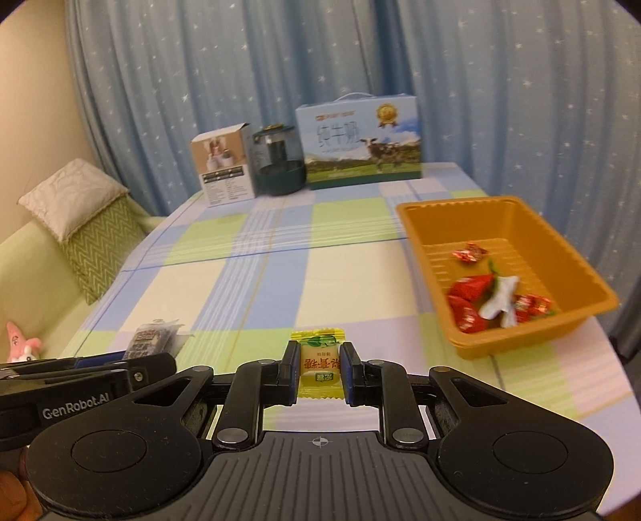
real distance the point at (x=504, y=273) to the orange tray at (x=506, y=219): 0.11 m.
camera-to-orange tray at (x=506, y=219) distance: 0.42 m.
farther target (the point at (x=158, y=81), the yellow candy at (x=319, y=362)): The point at (x=158, y=81).
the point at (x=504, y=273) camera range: 0.37 m.
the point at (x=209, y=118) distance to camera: 1.00 m.
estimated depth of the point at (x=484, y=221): 0.43 m.
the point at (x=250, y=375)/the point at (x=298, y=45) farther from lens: The point at (x=298, y=45).
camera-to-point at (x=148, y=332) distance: 0.19 m.
